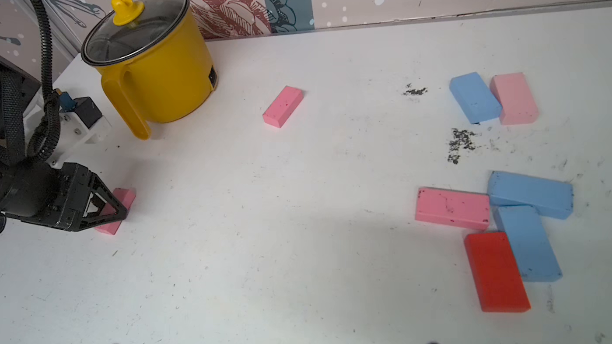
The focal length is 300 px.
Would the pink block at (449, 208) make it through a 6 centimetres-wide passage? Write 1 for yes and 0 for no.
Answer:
1
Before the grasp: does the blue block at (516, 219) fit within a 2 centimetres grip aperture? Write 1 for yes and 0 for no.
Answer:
0
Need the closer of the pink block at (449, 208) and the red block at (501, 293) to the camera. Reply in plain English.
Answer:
The red block sits closer.
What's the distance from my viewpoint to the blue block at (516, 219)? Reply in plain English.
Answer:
I'd estimate 26.1 centimetres.
